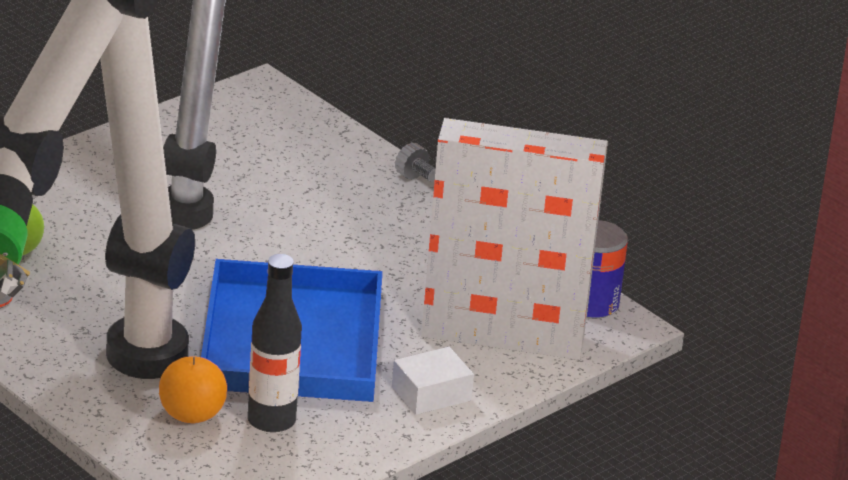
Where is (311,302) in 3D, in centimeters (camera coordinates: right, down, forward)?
(-14.5, 8.1, 416.3)

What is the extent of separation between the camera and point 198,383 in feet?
12.747

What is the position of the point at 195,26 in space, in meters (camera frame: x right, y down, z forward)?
(-0.298, -0.278, 4.198)

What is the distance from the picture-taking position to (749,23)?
21.497 feet

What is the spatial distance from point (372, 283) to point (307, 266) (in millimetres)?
87

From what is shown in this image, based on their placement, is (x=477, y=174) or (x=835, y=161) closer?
(x=477, y=174)

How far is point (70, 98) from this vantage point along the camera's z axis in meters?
3.634

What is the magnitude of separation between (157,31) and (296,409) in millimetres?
2516

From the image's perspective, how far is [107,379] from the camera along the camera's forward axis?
3994mm

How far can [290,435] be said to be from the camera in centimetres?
392.4

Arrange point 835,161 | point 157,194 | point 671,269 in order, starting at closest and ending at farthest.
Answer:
point 157,194
point 835,161
point 671,269

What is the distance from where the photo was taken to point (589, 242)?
4006 millimetres

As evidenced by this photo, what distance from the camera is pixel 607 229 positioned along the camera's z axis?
4162mm

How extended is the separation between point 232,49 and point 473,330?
7.562ft

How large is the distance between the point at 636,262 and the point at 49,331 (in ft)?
6.255

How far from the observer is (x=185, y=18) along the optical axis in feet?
21.004
